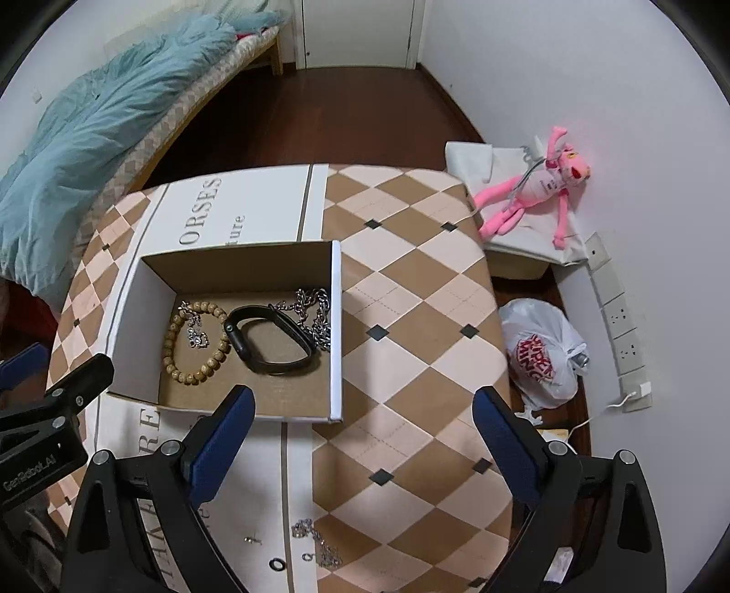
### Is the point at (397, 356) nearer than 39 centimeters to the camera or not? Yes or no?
Yes.

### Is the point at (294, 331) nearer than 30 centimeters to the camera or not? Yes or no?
Yes.

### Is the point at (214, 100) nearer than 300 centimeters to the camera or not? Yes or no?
Yes.

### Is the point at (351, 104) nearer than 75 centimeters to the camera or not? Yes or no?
No.

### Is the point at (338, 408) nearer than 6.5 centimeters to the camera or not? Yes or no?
No.

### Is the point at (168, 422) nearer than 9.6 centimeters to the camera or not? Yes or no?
No.

